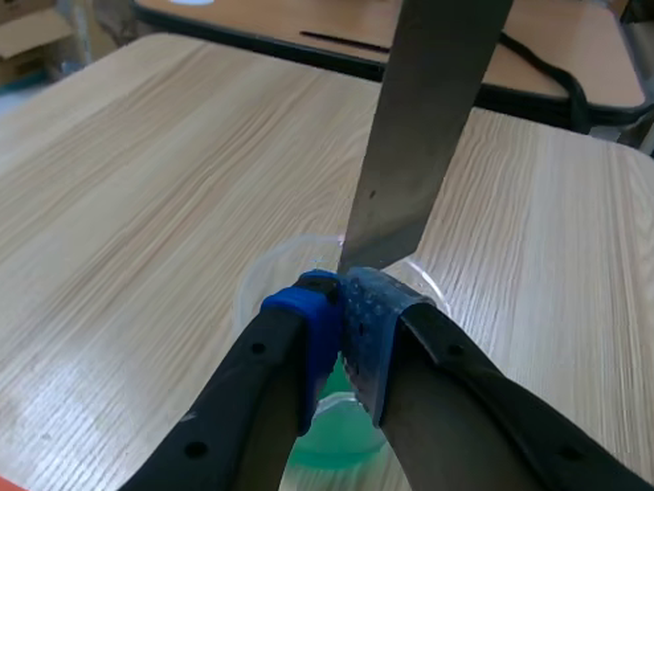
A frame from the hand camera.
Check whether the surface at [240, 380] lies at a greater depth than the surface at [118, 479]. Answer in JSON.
{"value": false}
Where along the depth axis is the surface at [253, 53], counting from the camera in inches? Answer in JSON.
{"value_in": 25.4}
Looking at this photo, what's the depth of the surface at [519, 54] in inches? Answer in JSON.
{"value_in": 28.1}
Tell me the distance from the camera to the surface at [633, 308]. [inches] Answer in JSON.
{"value_in": 14.7}
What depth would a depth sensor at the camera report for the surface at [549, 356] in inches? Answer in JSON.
{"value_in": 13.0}
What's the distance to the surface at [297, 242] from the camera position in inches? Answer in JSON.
{"value_in": 10.0}
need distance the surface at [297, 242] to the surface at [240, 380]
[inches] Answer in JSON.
{"value_in": 6.8}
